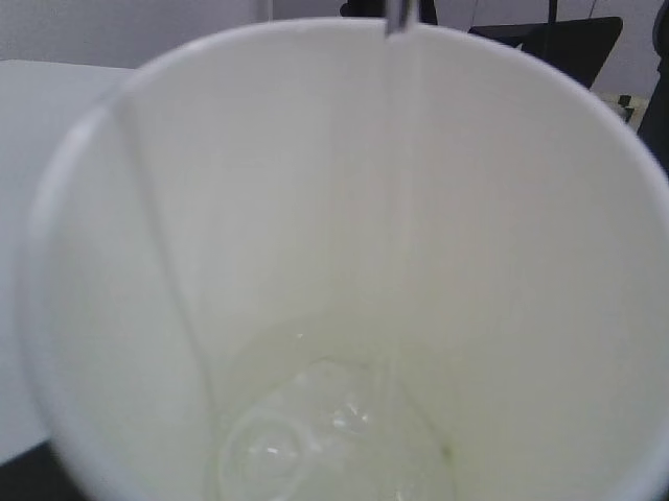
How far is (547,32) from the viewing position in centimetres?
100.7

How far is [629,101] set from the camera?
6.358 ft
